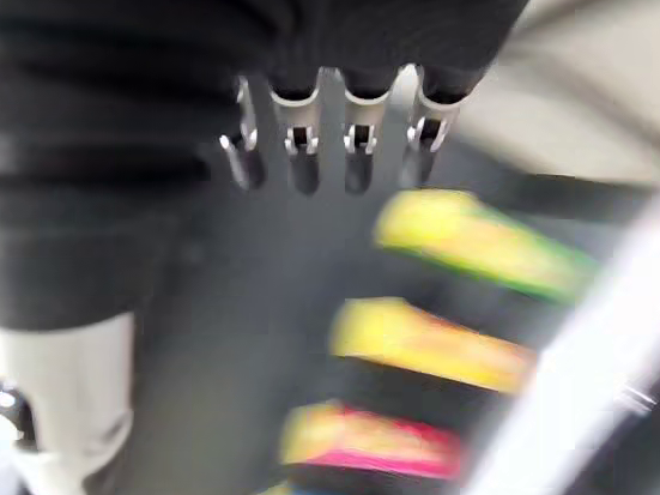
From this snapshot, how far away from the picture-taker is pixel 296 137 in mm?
155

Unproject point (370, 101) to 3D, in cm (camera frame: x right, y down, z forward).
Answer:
(1.4, -5.1, 13.5)

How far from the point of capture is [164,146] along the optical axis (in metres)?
0.06

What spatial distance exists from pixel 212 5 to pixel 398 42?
0.106 ft

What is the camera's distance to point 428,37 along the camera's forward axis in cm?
6.7

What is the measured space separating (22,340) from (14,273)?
0.54 inches

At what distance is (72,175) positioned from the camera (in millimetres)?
53

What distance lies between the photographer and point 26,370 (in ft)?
0.21

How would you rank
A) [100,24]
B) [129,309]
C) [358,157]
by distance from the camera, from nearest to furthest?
[100,24]
[129,309]
[358,157]

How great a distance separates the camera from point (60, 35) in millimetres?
43

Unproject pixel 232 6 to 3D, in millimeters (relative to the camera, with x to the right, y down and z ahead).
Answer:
(-13, -32, 51)

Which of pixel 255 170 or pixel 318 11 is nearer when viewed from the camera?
pixel 318 11

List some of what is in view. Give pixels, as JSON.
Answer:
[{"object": "cans", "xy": [428, 343]}]

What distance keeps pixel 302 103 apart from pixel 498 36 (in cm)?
7.6

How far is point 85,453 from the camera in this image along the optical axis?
0.08 metres

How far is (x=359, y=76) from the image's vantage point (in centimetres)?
11.7

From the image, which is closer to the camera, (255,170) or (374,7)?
(374,7)
